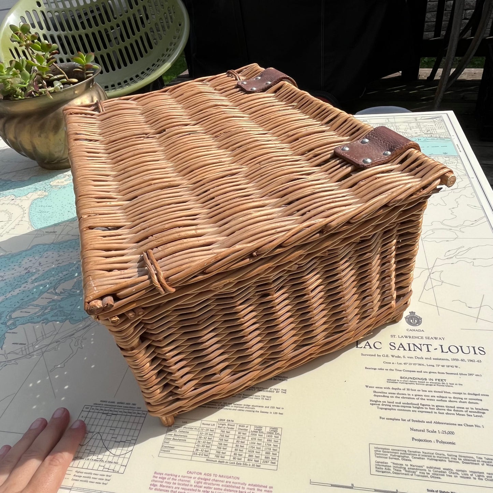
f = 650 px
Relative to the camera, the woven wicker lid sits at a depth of 59 centimetres.
